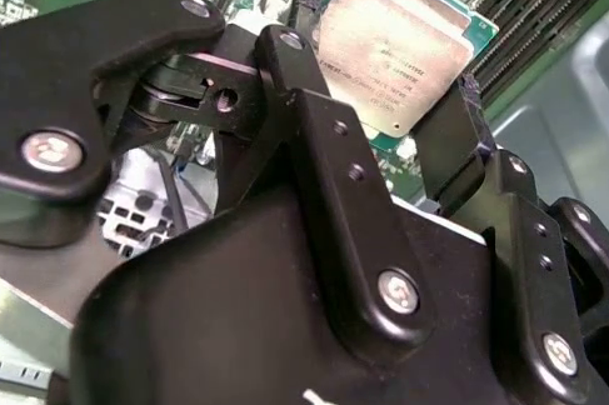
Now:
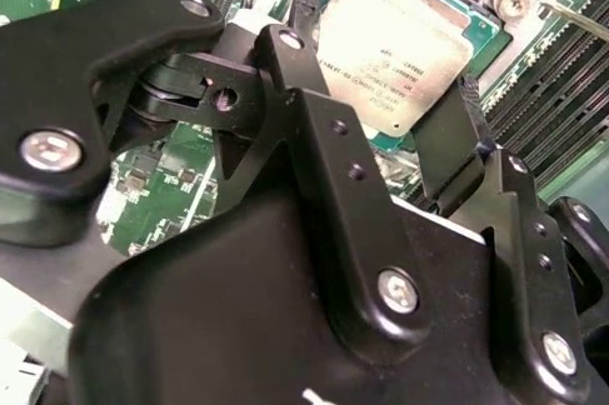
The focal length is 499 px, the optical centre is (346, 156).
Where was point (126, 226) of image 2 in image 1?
hidden
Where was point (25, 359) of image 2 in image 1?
hidden
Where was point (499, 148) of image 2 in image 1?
on the gripper
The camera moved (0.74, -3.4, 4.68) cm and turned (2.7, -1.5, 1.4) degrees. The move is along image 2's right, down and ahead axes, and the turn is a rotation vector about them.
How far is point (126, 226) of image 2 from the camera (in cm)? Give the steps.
In image 1: hidden, so can't triangulate
Estimated depth ≈ 20.6 cm
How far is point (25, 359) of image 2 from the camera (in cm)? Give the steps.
In image 1: hidden, so can't triangulate
Estimated depth ≈ 22.8 cm
